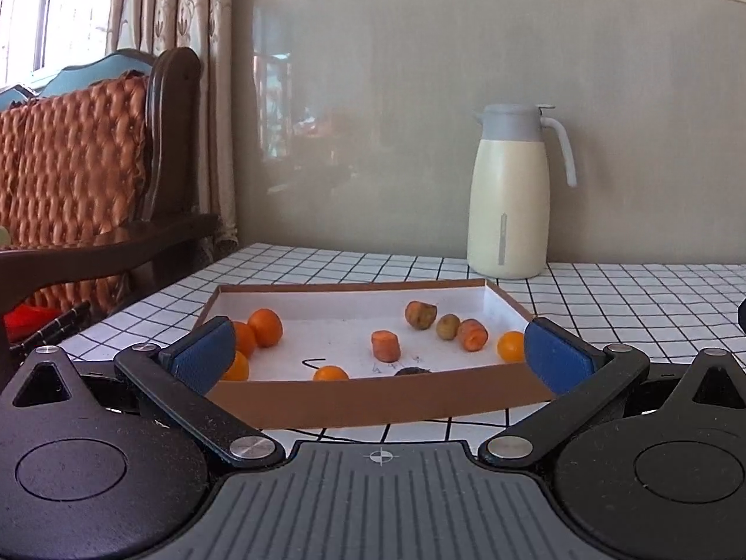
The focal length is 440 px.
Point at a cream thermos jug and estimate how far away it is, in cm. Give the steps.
Position in the image: (508, 208)
Edge pixels: (515, 279), (530, 103)
Size in pixels = √((530 - 515)² + (279 - 103)²) = 177 px
True size ≈ 27.4 cm
Distance = focal length × true size / size in pixels = 440 × 27.4 / 177 = 68.1 cm
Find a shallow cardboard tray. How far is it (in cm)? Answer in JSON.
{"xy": [382, 399], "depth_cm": 31.8}
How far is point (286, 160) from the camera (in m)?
0.88
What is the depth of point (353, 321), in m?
0.52
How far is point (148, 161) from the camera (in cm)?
74.0
